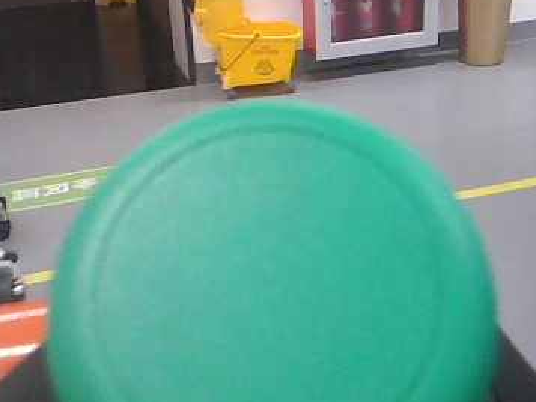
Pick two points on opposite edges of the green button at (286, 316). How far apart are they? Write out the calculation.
True size ≈ 4.3 cm
Endpoints: (50, 316), (496, 316)
Size in pixels = 496 - 50 = 446 px
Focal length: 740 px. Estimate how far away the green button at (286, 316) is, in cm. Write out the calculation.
Depth = focal length · true size / size in pixels = 740 · 4.3 / 446 = 7.1 cm
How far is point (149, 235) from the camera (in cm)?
7.5
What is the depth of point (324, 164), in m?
0.079
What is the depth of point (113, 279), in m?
0.073
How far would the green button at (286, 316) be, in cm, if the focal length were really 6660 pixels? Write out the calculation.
Depth = focal length · true size / size in pixels = 6660 · 4.3 / 446 = 64.2 cm
